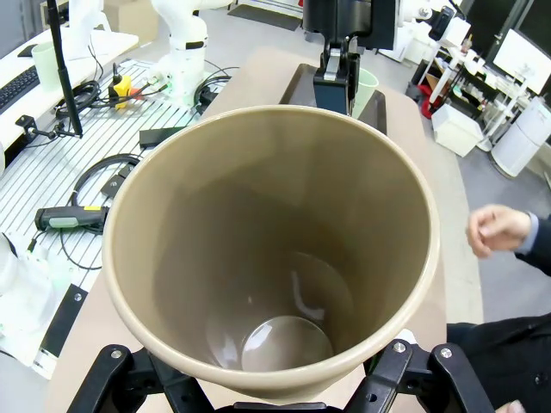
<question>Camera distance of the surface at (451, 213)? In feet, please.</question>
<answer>It's roughly 6.7 feet from the lens.</answer>
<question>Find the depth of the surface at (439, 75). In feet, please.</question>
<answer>The camera is 9.8 feet from the surface at (439, 75).</answer>
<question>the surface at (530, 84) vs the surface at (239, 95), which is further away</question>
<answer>I think the surface at (530, 84).</answer>
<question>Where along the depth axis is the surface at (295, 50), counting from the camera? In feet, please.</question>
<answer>Approximately 10.0 feet.</answer>
